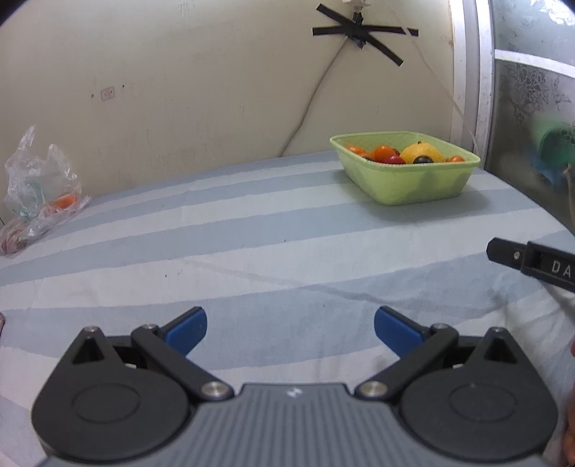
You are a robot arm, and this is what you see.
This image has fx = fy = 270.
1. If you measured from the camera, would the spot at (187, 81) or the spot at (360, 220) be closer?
Closer: the spot at (360, 220)
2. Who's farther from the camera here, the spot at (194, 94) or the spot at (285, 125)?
the spot at (285, 125)
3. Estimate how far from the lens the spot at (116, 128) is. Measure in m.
Depth: 0.415 m.
